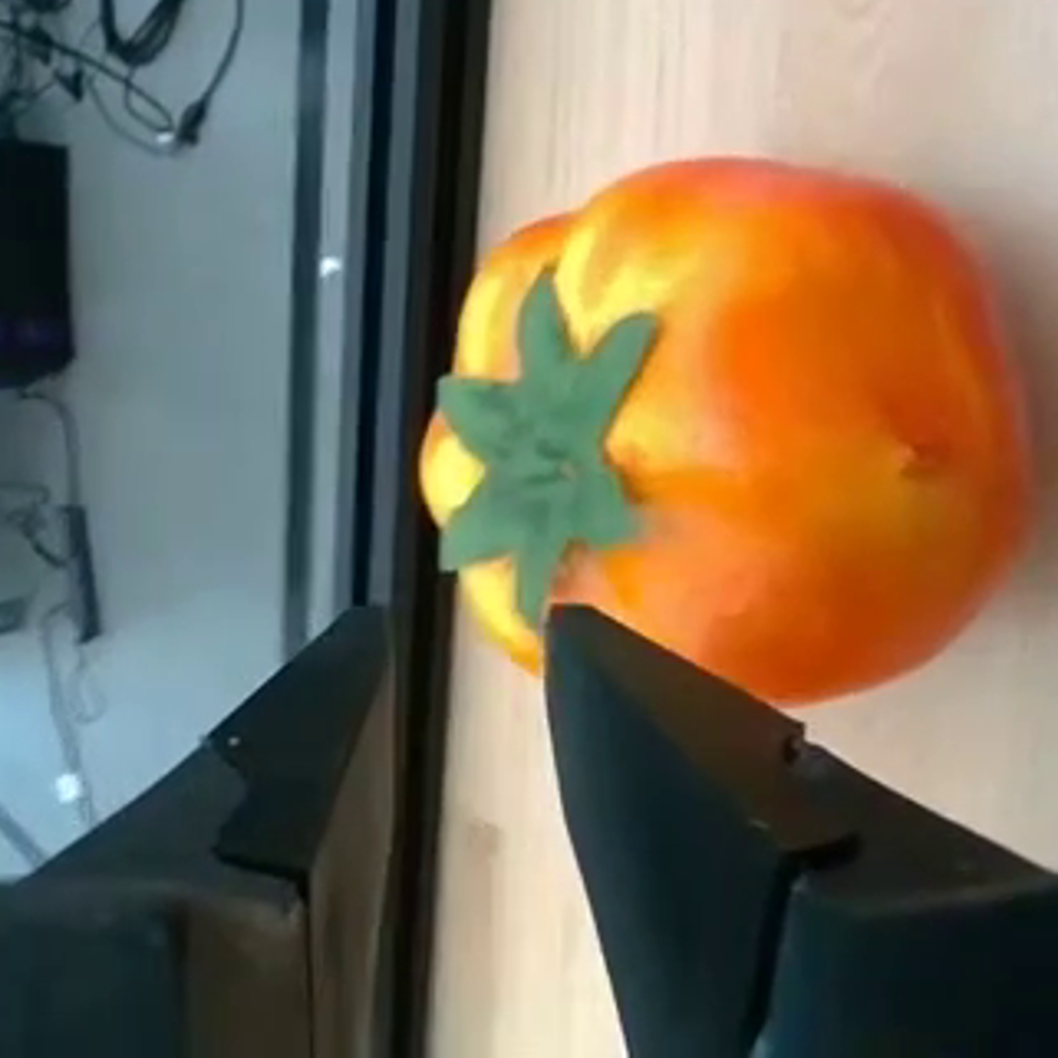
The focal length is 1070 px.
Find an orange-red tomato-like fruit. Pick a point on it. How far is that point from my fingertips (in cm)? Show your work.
Where the fingertips would meet: pixel (485, 662), depth ≈ 11.0 cm
Orange-red tomato-like fruit: pixel (743, 413), depth ≈ 11.7 cm
Forward = object depth − fingertip depth = 11.7 − 11.0 = 0.7 cm
Right of the fingertips ≈ 2.9 cm
Down from the fingertips ≈ -2.6 cm
Distance = √(forward² + right² + down²) = √(0.7² + 2.9² + (-2.6)²) = 4.0 cm
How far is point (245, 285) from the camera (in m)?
1.728
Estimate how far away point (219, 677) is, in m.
1.889
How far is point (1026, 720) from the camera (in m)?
0.151
